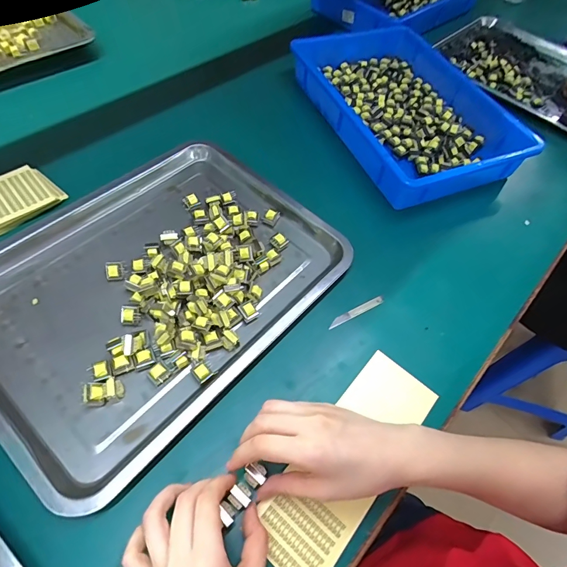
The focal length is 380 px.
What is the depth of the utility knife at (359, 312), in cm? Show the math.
Edge pixels: (329, 326), (382, 298)
Physical span across the view ~ 7.0 cm
Apparent span = sqrt((382 - 329)**2 + (326 - 298)**2) = 60 px
Distance = focal length * physical span / apparent span = 380 * 7.0 / 60 = 44.3 cm
